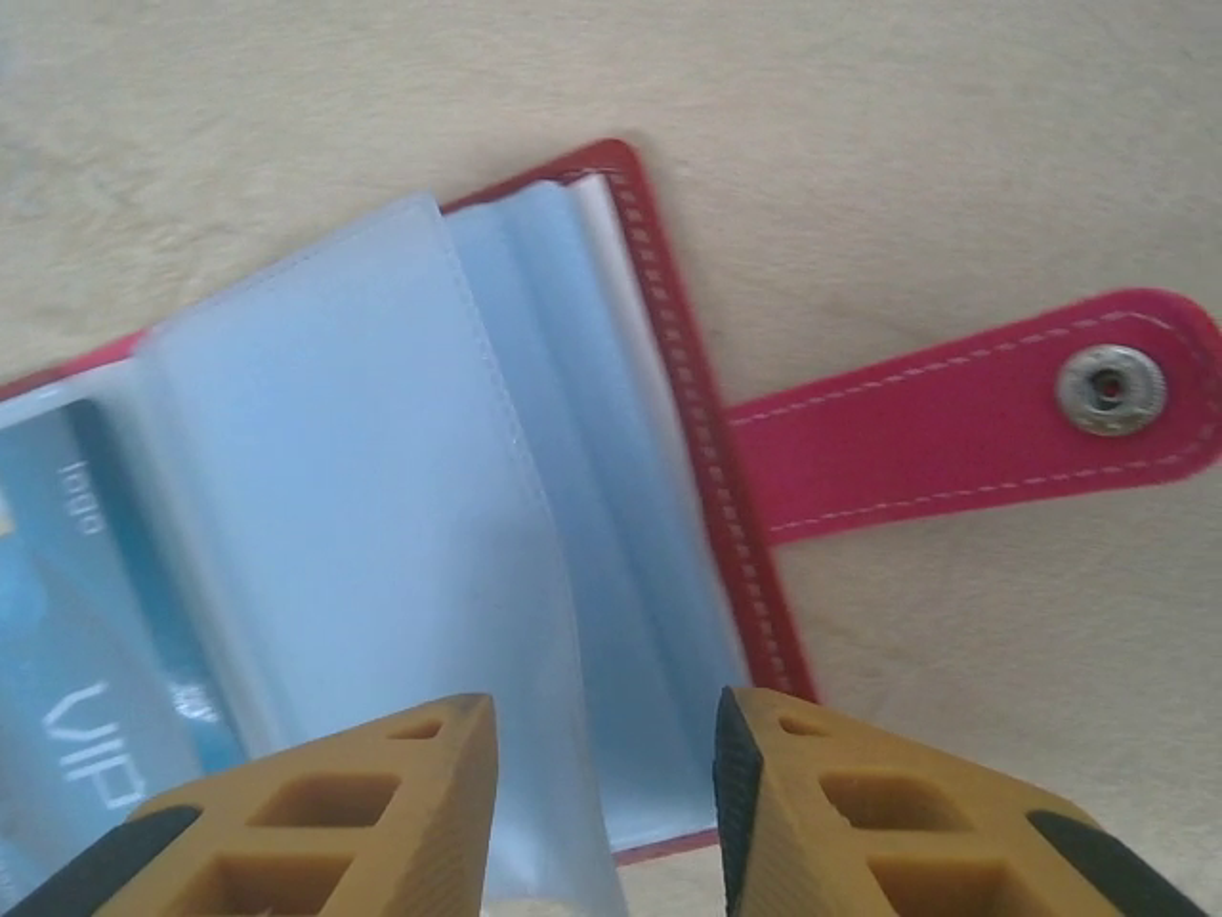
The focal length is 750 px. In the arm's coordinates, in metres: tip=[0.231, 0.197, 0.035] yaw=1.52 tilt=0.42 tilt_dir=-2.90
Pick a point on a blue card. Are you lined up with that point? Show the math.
Blue card: at (77, 690)
Where the gripper would land: (627, 676)
Offset right in the image ≈ -0.093 m
Offset up in the image ≈ -0.007 m
Image right, in the arm's axes = (cos(yaw), sin(yaw)) = (cos(1.52), sin(1.52)) = (0.051, 0.999)
Image up, in the arm's axes = (-sin(yaw), cos(yaw)) = (-0.999, 0.051)
Move = offset right * image right + offset up * image up = -0.093 * (0.051, 0.999) + (-0.007) * (-0.999, 0.051) = (0.002, -0.093) m
Target = tip + move = (0.231, 0.197) + (0.002, -0.093) = (0.233, 0.104) m
Length of the move = sqrt(0.002^2 + (-0.093)^2) = 0.093 m
Lined up (within 0.02 m)? 0.093 >= 0.02, so no
